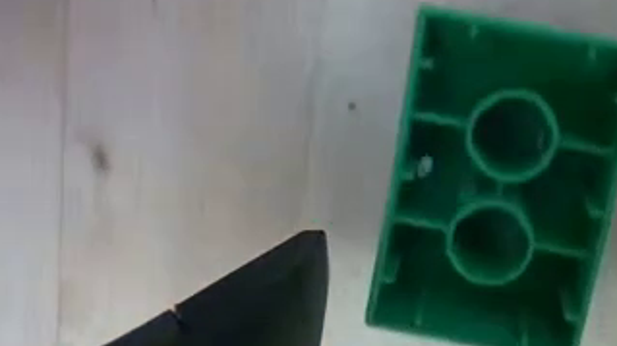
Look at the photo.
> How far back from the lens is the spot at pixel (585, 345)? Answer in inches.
4.1 inches
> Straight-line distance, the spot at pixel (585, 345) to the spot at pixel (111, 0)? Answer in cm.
10.1 centimeters
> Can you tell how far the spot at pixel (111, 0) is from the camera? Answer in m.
0.114 meters
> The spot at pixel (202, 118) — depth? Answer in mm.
114 millimeters
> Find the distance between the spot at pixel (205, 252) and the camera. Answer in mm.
120 millimeters
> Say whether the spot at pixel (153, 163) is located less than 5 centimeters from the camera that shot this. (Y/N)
N
